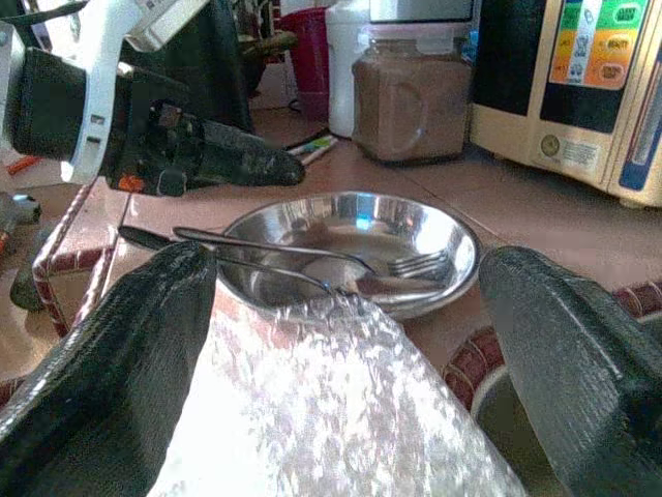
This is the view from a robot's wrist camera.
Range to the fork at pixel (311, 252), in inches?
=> Roughly 10.6in.
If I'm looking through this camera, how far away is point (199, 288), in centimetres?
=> Roughly 8.6cm.
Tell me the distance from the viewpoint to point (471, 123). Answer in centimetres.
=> Roughly 46.2cm.
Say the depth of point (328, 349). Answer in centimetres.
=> Roughly 16.9cm.
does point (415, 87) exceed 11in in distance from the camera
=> Yes.
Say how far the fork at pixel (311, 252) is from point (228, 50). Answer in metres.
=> Roughly 0.261m.
